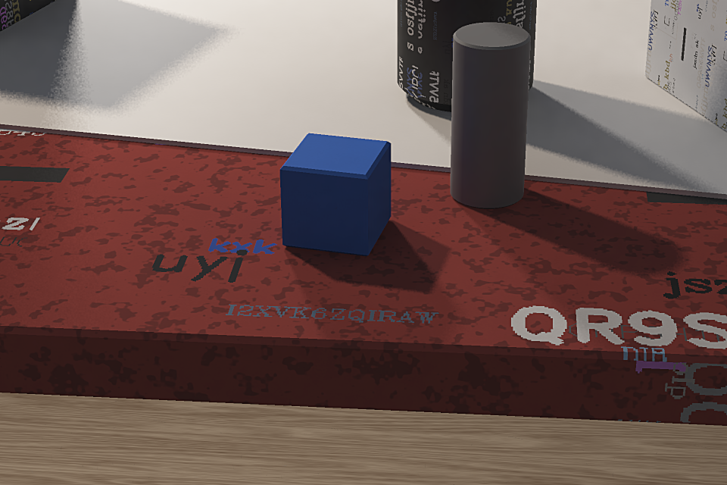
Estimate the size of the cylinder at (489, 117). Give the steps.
Actual size ≈ 7.3 cm
Endpoints: (488, 208), (492, 22)
Size in pixels = sqrt((492 - 488)^2 + (208 - 22)^2) = 186 px
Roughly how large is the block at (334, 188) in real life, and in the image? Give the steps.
Actual size ≈ 4.5 cm
Endpoints: (329, 250), (340, 137)
Size in pixels = sqrt((340 - 329)^2 + (250 - 137)^2) = 114 px
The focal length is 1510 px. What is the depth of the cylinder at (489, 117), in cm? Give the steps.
Depth = focal length * actual size / size in pixels = 1510 * 7.3 / 186 = 59.3 cm
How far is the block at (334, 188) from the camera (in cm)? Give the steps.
Depth = focal length * actual size / size in pixels = 1510 * 4.5 / 114 = 59.6 cm
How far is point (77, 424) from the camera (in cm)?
176.0
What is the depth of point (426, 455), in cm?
170.0
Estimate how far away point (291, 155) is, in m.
0.566
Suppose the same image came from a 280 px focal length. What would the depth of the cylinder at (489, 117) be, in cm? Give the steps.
Depth = focal length * actual size / size in pixels = 280 * 7.3 / 186 = 11.0 cm
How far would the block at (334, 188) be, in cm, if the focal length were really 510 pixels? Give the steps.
Depth = focal length * actual size / size in pixels = 510 * 4.5 / 114 = 20.1 cm
